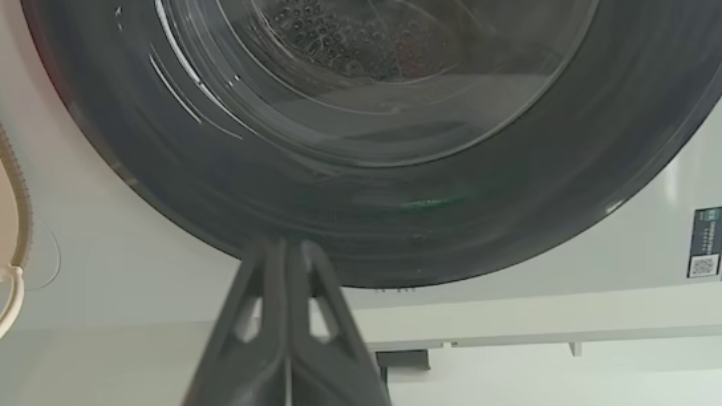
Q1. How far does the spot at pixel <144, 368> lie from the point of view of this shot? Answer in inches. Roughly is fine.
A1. 42

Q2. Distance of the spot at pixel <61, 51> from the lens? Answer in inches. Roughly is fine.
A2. 17

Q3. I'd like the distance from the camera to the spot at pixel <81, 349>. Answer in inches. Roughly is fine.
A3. 34

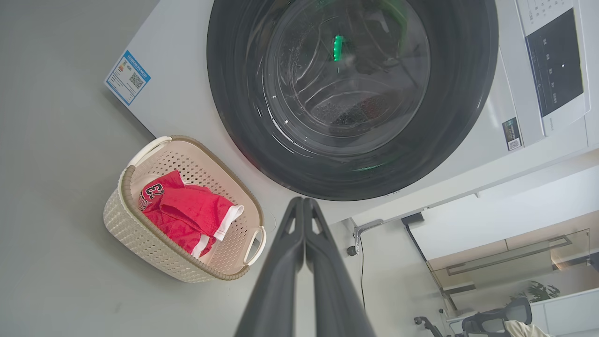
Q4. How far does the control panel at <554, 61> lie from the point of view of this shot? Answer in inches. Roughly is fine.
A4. 14

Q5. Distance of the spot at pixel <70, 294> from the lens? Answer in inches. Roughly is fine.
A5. 12

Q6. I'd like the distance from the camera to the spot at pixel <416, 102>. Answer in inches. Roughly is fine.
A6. 17

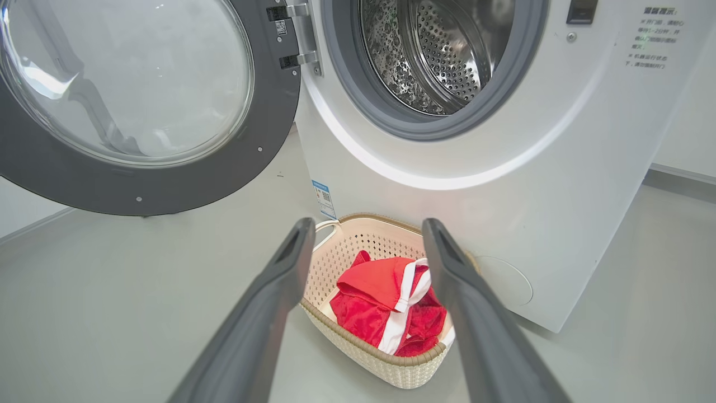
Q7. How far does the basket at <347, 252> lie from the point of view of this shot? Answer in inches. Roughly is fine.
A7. 22

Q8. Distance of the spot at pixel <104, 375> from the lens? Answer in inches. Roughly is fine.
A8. 20

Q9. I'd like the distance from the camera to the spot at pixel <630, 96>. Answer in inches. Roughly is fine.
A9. 10

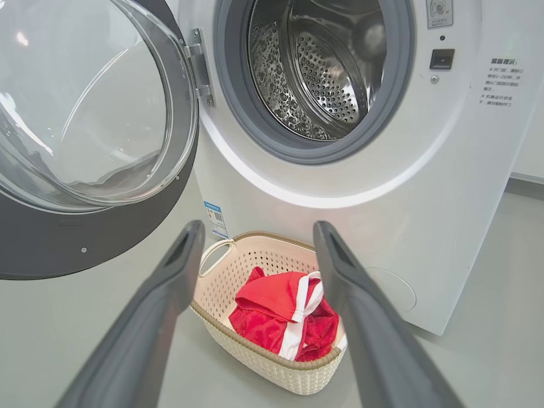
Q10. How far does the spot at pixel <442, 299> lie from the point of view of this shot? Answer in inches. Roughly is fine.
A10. 18

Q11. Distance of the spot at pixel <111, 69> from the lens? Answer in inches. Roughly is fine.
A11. 14

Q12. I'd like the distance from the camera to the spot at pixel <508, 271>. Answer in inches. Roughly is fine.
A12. 25

